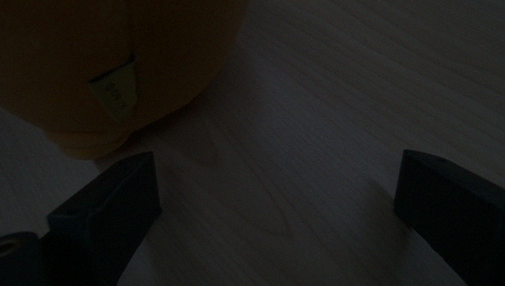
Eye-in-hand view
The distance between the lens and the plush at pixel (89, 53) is 0.06 m.
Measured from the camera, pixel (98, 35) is 0.05 m away.
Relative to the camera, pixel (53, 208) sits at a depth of 0.10 m.
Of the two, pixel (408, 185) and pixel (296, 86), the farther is pixel (296, 86).
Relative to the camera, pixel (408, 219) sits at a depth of 0.09 m.
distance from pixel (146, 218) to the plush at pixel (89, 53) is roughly 0.05 m
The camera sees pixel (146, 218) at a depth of 0.08 m.
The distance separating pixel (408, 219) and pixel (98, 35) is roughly 0.10 m.
